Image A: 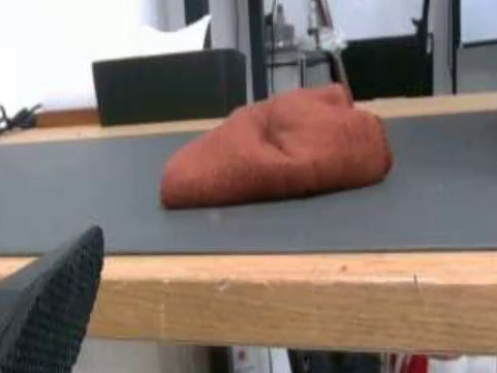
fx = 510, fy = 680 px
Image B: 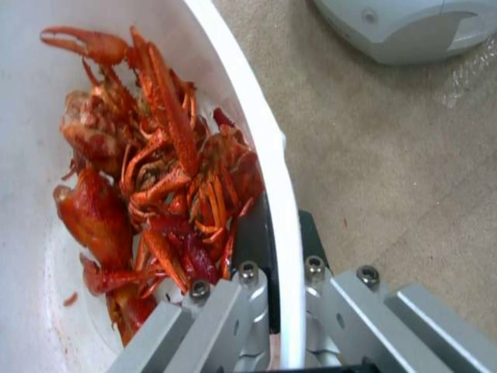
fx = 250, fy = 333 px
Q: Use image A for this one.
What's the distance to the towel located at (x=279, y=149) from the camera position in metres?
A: 0.309m
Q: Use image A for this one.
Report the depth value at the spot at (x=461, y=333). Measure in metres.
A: 0.183m
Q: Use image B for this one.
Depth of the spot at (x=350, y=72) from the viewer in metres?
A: 0.668m
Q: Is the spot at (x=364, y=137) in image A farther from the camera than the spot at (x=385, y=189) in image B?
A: no
